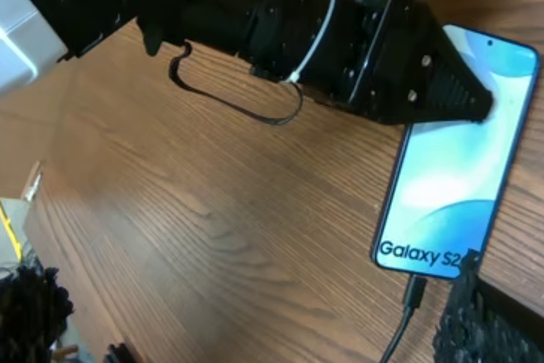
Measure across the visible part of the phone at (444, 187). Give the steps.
Actual span ~ 15.9 cm
Endpoints: (418, 273), (492, 36)
Span in the image = sqrt((492 - 418)**2 + (273 - 36)**2) = 248 px
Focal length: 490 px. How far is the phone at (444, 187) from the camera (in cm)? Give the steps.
Distance = focal length * actual span / span in the image = 490 * 15.9 / 248 = 31.4 cm
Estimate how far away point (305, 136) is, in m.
0.452
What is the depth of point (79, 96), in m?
0.829
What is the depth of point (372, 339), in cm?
36.2
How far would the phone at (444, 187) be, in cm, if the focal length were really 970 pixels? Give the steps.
Distance = focal length * actual span / span in the image = 970 * 15.9 / 248 = 62.2 cm
